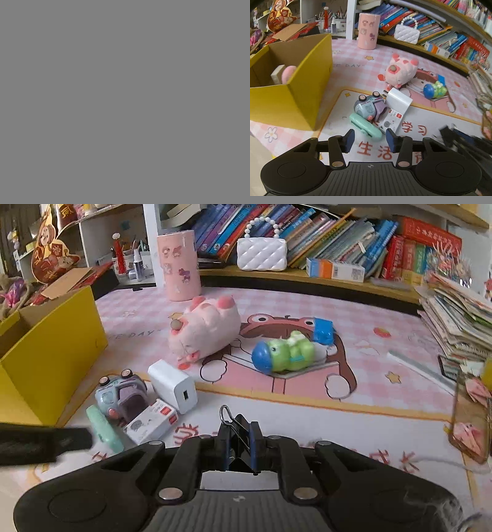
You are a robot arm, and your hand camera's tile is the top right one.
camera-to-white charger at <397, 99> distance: 22.6cm.
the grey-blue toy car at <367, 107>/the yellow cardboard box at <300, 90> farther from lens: The grey-blue toy car.
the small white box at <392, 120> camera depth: 22.0cm.
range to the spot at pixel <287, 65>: 28.9cm.
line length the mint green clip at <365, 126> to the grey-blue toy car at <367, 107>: 3.6cm.
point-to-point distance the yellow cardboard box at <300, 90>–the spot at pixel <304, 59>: 4.9cm.
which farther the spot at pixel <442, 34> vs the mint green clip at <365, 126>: The spot at pixel <442, 34>.
